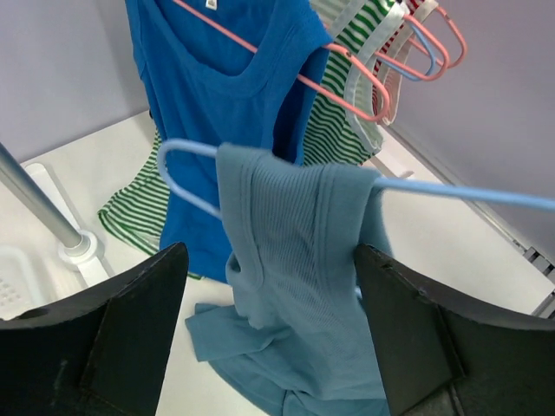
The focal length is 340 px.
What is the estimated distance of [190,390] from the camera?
1.433ft

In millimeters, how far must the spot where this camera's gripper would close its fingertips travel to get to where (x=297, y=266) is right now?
21

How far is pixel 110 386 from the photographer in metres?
0.082

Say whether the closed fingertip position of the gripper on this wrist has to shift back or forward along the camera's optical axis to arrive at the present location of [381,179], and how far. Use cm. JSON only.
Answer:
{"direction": "back", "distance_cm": 2.1}

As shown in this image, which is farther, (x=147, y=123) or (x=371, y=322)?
(x=147, y=123)

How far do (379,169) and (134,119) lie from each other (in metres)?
0.483

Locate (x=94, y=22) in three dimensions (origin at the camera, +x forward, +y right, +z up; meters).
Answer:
(0.497, -0.275, 0.280)

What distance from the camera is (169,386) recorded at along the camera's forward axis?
43.7 cm

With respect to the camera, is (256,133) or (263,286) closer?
(263,286)

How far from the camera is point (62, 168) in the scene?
58.8 centimetres

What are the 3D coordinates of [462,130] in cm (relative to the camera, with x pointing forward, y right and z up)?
(63.9, 35.0, 15.4)

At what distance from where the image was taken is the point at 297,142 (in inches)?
13.68

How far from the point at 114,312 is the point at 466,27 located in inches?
25.98

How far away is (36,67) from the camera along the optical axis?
494mm

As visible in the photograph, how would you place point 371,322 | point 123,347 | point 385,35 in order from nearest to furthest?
1. point 123,347
2. point 371,322
3. point 385,35

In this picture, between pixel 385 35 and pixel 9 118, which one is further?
pixel 9 118

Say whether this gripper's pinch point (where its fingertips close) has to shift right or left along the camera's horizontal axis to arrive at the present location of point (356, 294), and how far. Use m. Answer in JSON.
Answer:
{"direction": "right", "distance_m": 0.041}

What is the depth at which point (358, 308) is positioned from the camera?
174 mm

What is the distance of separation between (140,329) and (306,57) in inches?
8.76

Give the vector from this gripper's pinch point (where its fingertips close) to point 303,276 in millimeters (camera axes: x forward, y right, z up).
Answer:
(19, 14, -13)

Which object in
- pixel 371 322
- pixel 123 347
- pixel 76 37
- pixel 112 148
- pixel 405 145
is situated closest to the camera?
pixel 123 347

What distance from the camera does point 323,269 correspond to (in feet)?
0.519

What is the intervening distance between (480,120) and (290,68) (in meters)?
0.487

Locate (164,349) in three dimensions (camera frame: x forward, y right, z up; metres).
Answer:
(0.121, -0.041, -0.050)

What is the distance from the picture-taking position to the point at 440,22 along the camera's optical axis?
57.1 centimetres

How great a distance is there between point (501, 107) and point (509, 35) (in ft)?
0.369

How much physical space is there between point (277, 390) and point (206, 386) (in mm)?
93
